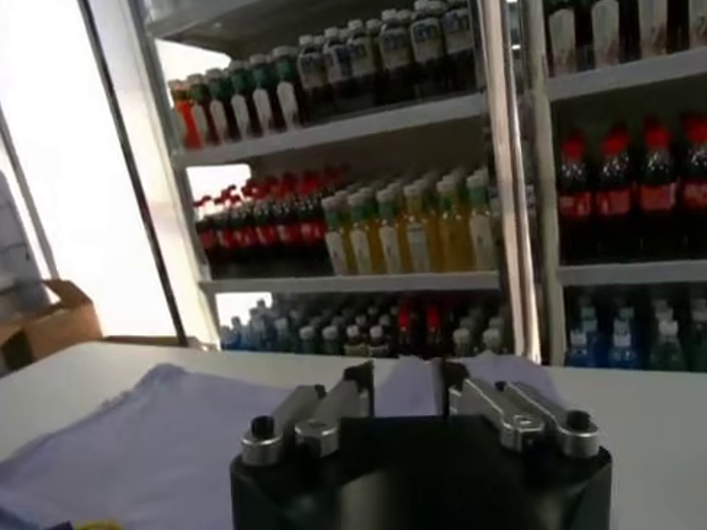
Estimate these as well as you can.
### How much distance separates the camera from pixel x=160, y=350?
29.4 inches

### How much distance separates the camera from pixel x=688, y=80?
39.4 inches

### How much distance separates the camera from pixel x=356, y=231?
44.6 inches

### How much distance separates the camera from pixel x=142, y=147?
90.9 inches

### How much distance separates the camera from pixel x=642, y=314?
39.3 inches

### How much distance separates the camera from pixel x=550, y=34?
33.1 inches

